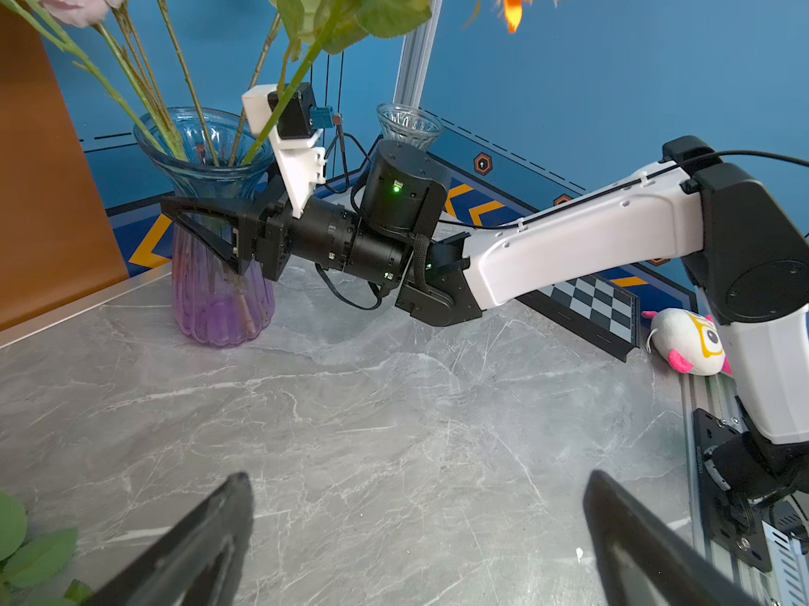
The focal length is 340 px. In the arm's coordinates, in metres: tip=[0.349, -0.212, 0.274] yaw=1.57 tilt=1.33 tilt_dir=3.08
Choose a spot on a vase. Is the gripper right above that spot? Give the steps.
Vase: at (221, 301)
Going straight down, the gripper lands: below the image
Offset right in the image ≈ -0.162 m
Offset up in the image ≈ 0.228 m
Image right, in the arm's axes = (cos(yaw), sin(yaw)) = (cos(1.57), sin(1.57)) = (0.001, 1.000)
Image up, in the arm's axes = (-sin(yaw), cos(yaw)) = (-1.000, 0.001)
Move = offset right · image right + offset up · image up = -0.162 · (0.001, 1.000) + 0.228 · (-1.000, 0.001) = (-0.228, -0.162) m
New position = tip + move = (0.349, -0.212) + (-0.228, -0.162) = (0.121, -0.374) m
Length of the move = √((-0.228)² + (-0.162)²) = 0.280 m
Lined up (within 0.02 m)? 0.280 ≥ 0.02, so no
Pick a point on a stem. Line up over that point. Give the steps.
Stem: at (208, 137)
Going straight down, the gripper lands: below the image
Offset right in the image ≈ -0.179 m
Offset up in the image ≈ 0.282 m
Image right, in the arm's axes = (cos(yaw), sin(yaw)) = (cos(1.57), sin(1.57)) = (0.001, 1.000)
Image up, in the arm's axes = (-sin(yaw), cos(yaw)) = (-1.000, 0.001)
Move = offset right · image right + offset up · image up = -0.179 · (0.001, 1.000) + 0.282 · (-1.000, 0.001) = (-0.282, -0.179) m
New position = tip + move = (0.349, -0.212) + (-0.282, -0.179) = (0.067, -0.391) m
Length of the move = √((-0.282)² + (-0.179)²) = 0.334 m
Lined up already (within 0.02 m)? 0.334 ≥ 0.02, so no
